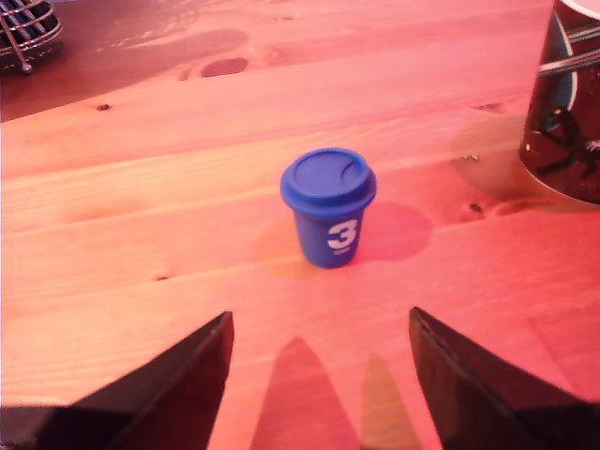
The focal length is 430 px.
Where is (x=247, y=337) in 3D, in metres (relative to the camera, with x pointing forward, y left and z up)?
(0.156, 0.019, -0.041)

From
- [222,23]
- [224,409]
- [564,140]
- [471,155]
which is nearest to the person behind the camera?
[224,409]

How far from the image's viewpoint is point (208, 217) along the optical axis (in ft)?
0.668

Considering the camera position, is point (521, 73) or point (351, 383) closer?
point (351, 383)

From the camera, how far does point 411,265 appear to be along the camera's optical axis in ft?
0.574

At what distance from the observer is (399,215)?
0.197 meters

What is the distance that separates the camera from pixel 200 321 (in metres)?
0.162

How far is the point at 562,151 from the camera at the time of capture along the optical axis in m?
0.191

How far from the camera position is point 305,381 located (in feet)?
0.468

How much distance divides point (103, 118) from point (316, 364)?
0.217 m

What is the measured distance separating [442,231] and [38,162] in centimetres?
22.1

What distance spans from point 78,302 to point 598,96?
220mm

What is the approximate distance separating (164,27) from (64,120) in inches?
6.12

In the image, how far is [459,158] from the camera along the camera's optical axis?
22.4cm

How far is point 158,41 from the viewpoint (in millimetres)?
360

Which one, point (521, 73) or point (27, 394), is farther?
point (521, 73)

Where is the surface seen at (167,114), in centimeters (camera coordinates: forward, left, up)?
(27.4, 8.4, 7.1)

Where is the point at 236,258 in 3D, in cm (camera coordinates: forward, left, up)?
(18.3, 2.7, -1.4)

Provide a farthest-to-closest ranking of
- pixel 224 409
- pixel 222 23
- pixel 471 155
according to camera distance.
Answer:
pixel 222 23 → pixel 471 155 → pixel 224 409

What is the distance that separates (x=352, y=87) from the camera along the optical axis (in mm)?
286

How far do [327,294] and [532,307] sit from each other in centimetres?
7.5

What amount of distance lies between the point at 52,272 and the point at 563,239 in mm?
218

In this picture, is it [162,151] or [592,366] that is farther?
[162,151]
